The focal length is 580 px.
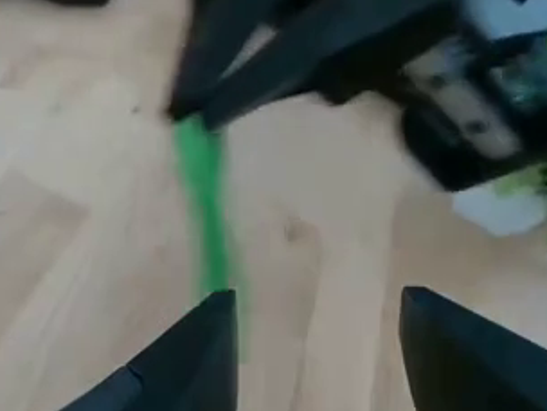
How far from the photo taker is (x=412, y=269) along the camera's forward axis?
41.4 cm

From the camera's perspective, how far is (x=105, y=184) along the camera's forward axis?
33.1 cm

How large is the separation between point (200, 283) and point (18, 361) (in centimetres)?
10.3

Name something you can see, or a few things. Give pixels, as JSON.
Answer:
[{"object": "band", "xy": [202, 217]}]

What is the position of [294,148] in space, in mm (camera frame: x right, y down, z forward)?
(15, -42, 434)

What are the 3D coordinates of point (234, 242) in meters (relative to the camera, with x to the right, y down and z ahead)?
(-0.024, 0.022, 0.351)

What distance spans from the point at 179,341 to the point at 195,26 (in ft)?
0.28

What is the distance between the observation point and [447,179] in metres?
0.21

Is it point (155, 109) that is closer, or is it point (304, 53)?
point (304, 53)

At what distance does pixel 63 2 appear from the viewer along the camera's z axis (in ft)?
1.35

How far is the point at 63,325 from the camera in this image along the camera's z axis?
0.27 metres

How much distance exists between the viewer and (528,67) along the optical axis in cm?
17.3

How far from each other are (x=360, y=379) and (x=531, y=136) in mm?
192

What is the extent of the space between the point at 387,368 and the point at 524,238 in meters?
0.23

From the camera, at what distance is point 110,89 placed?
0.38 metres

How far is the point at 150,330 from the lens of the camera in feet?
0.95

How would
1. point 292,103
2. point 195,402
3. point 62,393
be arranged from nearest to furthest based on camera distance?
point 195,402 → point 62,393 → point 292,103

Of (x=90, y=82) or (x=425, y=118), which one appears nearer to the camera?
(x=425, y=118)
